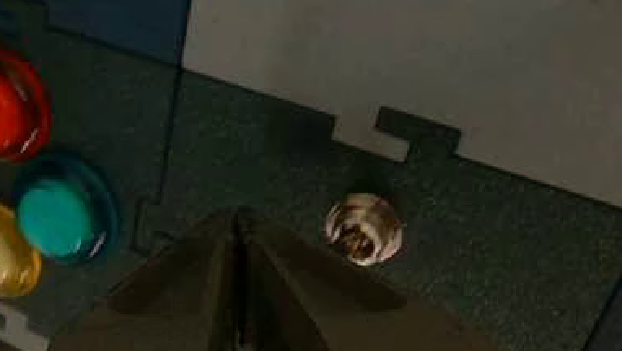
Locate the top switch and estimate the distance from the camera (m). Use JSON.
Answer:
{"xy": [365, 229], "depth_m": 0.156}

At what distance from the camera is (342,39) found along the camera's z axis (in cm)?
14.4

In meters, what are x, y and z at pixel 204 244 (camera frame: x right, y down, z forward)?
(-0.018, 0.012, 0.117)

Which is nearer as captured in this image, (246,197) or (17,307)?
(246,197)

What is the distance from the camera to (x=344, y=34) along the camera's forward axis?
14.4cm

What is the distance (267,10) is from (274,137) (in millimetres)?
29

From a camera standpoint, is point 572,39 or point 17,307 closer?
point 572,39

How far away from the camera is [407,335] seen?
0.281 ft

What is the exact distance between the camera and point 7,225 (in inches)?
7.43

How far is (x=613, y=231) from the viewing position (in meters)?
0.146

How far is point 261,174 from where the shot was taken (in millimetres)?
163

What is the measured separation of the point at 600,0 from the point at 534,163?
33mm

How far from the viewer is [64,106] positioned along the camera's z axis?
0.170 metres

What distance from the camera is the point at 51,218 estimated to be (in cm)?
17.5

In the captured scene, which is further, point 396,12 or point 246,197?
point 246,197

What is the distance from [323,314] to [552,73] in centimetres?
7.3

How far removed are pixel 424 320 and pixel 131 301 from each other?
0.037 metres

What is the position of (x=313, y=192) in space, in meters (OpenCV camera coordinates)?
(0.000, 0.004, 0.161)
